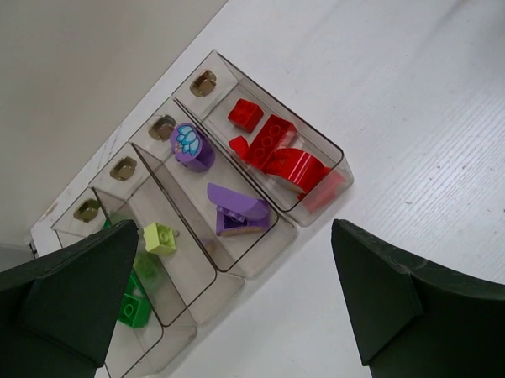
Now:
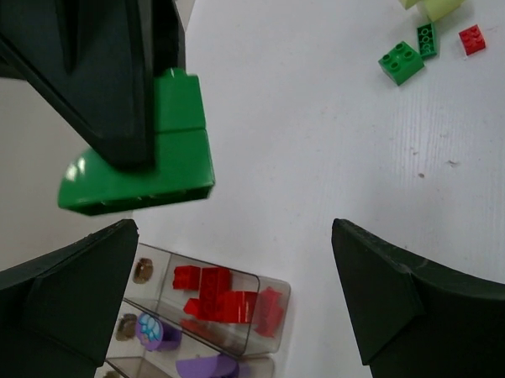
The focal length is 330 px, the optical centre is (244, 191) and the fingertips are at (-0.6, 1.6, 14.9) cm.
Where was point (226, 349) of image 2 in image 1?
[269, 198]
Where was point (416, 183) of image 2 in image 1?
out of view
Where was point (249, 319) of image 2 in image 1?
[303, 185]
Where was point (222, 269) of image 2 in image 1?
[294, 126]
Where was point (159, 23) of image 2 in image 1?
out of view
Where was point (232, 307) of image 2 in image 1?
[289, 164]
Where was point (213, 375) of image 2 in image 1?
[242, 213]
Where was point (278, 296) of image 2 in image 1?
[340, 182]
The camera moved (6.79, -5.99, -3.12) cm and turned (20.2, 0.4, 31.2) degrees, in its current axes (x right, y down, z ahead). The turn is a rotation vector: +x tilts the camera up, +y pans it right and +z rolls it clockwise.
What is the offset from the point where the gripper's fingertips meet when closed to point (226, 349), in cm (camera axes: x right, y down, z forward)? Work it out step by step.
In image 1: (269, 198)
Lens distortion: small
With the camera's turn undone = (269, 198) rotated by (-20.2, -0.4, -31.2) degrees = (301, 299)
Parallax in x = 301 - 226 = 75 px
Pixels from centre = 301 - 244 = 57 px
Depth = (focal length × move right - pixels from centre × move ahead) / parallax = (330 × 6.79 - 57 × (-3.12)) / 75 = (2240.7 - (-177.84)) / 75 = 2418.54 / 75 = 32.2 cm
Right of the camera ≈ -1.8 cm
Down from the camera ≈ 15.7 cm
Offset = (right, down, depth) - fingertips = (-1.8, 15.7, 32.2) - (-0.6, 1.6, 14.9) = (-1.2, 14.1, 17.3) cm
Between the fingers? no
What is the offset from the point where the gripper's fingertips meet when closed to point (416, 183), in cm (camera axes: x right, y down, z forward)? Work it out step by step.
In image 1: out of view, so can't triangulate
Estimated depth ≈ 31.1 cm
Right of the camera ≈ 16.4 cm
Down from the camera ≈ -0.7 cm
Offset = (right, down, depth) - fingertips = (16.4, -0.7, 31.1) - (-0.6, 1.6, 14.9) = (17.0, -2.3, 16.2) cm
Between the fingers? no
